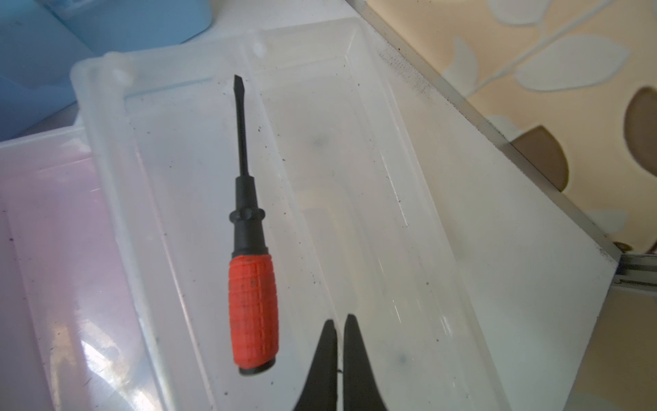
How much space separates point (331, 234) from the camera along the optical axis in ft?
0.717

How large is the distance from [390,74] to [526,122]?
166 mm

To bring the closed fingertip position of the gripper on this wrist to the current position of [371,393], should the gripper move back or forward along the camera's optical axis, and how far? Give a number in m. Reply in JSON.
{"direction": "back", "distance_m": 0.034}

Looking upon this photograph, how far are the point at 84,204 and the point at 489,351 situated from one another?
0.401 metres

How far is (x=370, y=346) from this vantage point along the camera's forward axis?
20.4 centimetres

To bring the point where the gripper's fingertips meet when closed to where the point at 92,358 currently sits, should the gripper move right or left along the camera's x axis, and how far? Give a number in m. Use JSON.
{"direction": "left", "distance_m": 0.184}

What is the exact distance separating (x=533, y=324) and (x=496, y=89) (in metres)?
0.251

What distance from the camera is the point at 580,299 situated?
10.96 inches

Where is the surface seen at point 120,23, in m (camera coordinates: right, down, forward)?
(-0.152, -0.120, 0.166)

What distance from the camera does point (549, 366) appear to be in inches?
10.08

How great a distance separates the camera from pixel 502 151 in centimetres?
28.5

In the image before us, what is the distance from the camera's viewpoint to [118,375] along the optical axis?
0.178 metres

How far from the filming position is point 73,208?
0.186 m

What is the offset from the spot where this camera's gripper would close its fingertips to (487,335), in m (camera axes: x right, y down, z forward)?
(0.167, 0.081, 0.151)

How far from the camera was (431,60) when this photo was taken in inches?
11.02

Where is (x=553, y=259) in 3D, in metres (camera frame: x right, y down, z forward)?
(0.269, 0.063, 0.278)

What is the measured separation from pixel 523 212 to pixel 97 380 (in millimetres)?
439

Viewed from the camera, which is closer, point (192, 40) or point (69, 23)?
point (69, 23)

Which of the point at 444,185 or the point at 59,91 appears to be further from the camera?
the point at 444,185

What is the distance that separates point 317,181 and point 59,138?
0.217m

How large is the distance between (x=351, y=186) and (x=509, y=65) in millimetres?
200

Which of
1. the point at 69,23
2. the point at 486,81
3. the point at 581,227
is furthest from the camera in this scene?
the point at 581,227

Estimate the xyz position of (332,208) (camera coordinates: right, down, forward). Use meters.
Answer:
(0.002, 0.005, 0.222)

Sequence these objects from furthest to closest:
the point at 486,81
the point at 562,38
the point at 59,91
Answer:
the point at 486,81 → the point at 562,38 → the point at 59,91

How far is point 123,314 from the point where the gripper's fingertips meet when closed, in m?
0.192

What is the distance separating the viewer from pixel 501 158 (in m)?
0.283
